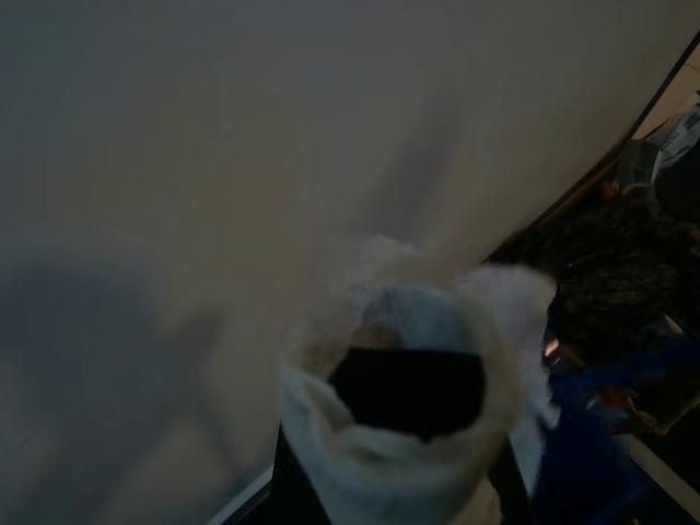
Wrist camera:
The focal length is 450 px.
When pixel x=220, y=30 and pixel x=162, y=312 are compared by camera distance, the farther is pixel x=162, y=312.
Checking pixel x=107, y=232 against pixel x=324, y=176, the farther from the camera turns out to be pixel x=324, y=176.
The depth of pixel x=608, y=219 is 614 mm.
Of pixel x=441, y=20 and pixel x=526, y=259, the more distant from the viewpoint is pixel x=526, y=259.
A string stretched from pixel x=324, y=176 to pixel x=608, y=219 would measure 531 mm.
